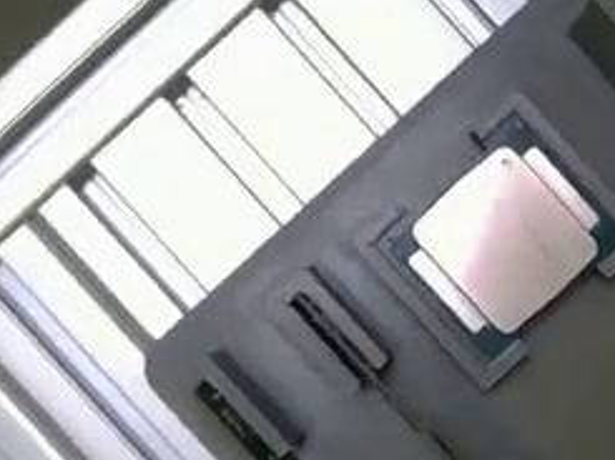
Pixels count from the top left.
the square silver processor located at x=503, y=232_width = 1.7 inches
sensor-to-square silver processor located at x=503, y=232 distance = 11.0 inches
